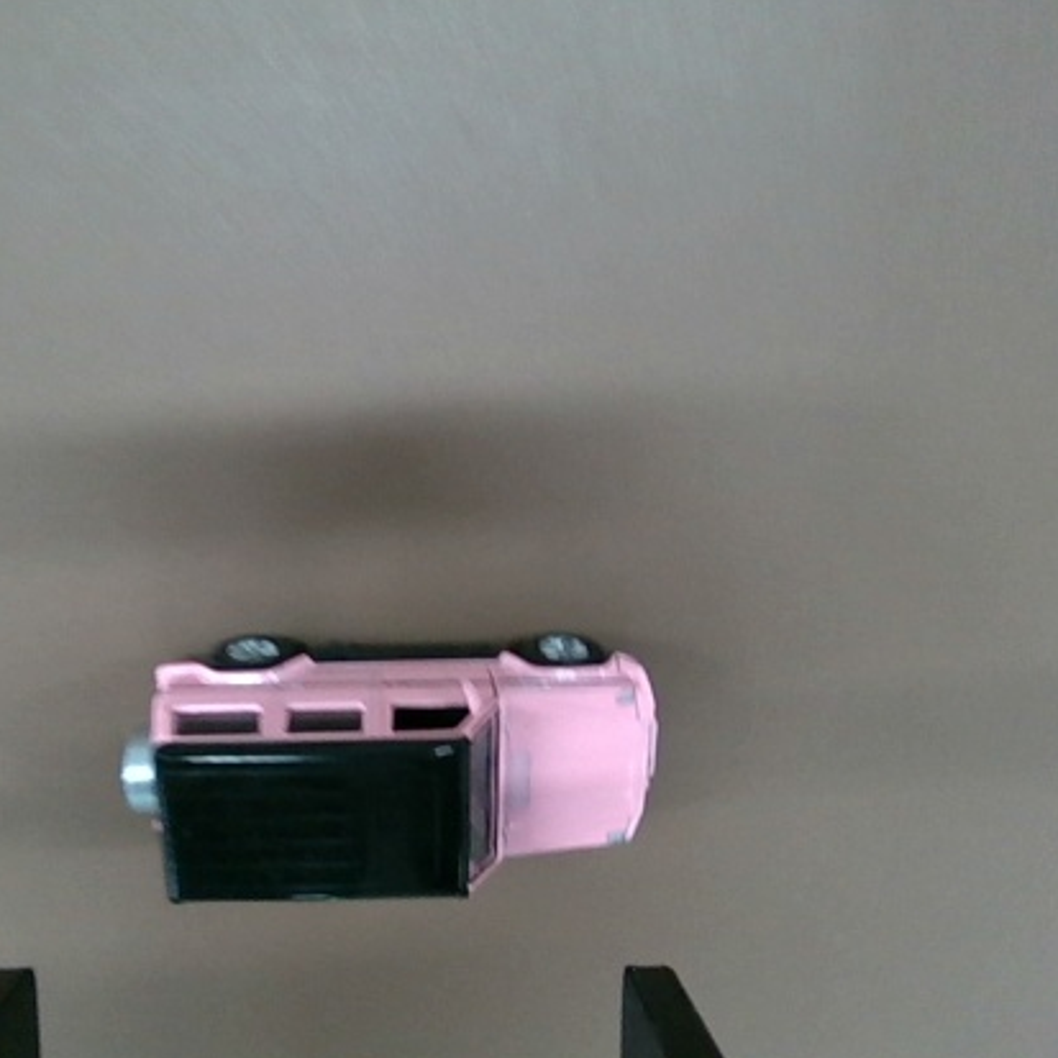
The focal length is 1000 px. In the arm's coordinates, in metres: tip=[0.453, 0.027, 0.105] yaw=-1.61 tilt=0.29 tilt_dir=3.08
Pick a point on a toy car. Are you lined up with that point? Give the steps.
Toy car: pixel (326, 769)
Going straight down, the gripper lands at: (349, 791)
Error right in the image ~ -0.004 m
Error up in the image ~ 0.006 m
Image right, in the arm's axes = (cos(yaw), sin(yaw)) = (cos(-1.61), sin(-1.61)) = (-0.039, -0.999)
Image up, in the arm's axes = (-sin(yaw), cos(yaw)) = (0.999, -0.039)
Move = error right * image right + error up * image up = -0.004 * (-0.039, -0.999) + 0.006 * (0.999, -0.039) = (0.006, 0.004) m
Target = tip + move = (0.453, 0.027) + (0.006, 0.004) = (0.459, 0.031) m
Length of the move = sqrt(0.006**2 + 0.004**2) = 0.007 m
Lined up (within 0.02 m)? 0.007 < 0.02, so yes
